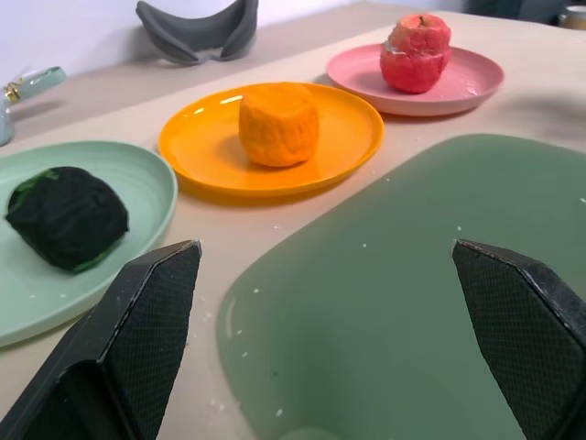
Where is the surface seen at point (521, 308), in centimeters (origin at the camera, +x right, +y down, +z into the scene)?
(4.6, 1.7, 7.2)

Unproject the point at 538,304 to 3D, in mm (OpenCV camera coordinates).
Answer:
(46, 15, 67)

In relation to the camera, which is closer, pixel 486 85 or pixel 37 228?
pixel 37 228

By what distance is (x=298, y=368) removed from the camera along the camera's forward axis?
0.164 m

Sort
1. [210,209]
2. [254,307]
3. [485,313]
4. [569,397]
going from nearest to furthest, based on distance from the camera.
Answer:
[569,397]
[485,313]
[254,307]
[210,209]

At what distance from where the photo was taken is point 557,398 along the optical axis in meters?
0.062

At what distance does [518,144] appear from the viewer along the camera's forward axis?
0.308m

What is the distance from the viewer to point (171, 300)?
79 mm

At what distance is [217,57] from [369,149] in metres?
0.363

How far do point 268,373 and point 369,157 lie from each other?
7.09 inches

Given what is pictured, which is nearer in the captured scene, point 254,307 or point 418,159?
point 254,307

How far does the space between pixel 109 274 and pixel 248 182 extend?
11.8 cm

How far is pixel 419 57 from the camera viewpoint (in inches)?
14.32

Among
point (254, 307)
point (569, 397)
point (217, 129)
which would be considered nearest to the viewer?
point (569, 397)

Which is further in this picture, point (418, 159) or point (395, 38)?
point (395, 38)

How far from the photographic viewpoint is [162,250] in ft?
0.281

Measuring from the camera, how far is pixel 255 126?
271 millimetres

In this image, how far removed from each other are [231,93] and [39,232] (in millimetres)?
240

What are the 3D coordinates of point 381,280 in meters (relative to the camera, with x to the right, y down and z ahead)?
(0.049, 0.033, 0.201)

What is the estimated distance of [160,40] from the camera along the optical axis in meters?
0.504

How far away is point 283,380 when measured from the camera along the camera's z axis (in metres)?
0.160

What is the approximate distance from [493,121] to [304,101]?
0.199 meters

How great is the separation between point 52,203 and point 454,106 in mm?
339
